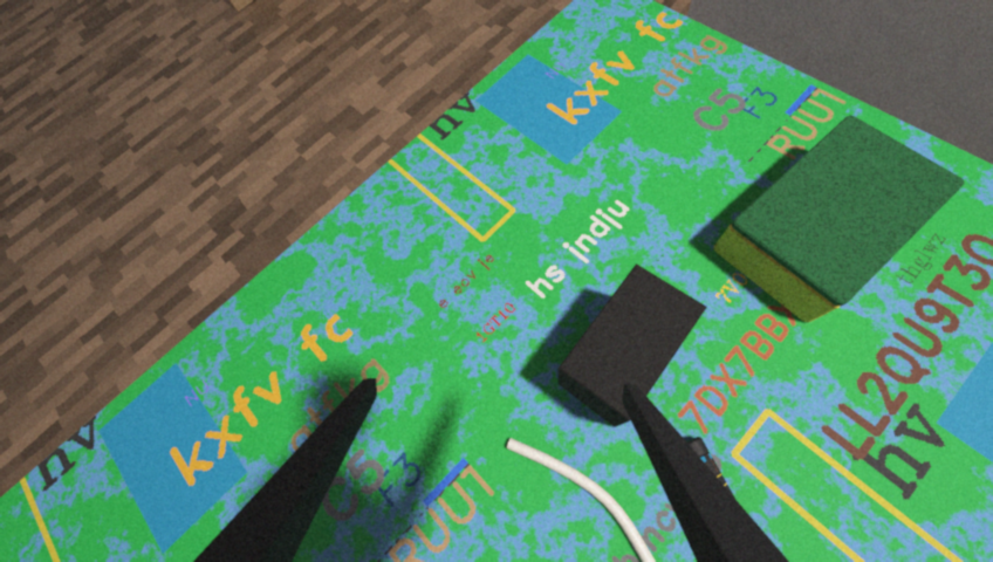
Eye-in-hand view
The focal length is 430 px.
(1) what's the side-to-side gap from the fingers to the point at (924, 439)
Solution: 23.9 cm right
(2) Camera frame question: should the TCP go up or down to point at the point at (924, 439)?
Solution: down
(3) I want to point straight at the sponge @ (836, 218). In my camera view, up or down?
Solution: up
(4) What left/right and up/down correction puts the point at (251, 457) dead ahead of the jaws?
Solution: 16.8 cm left, then 13.9 cm down
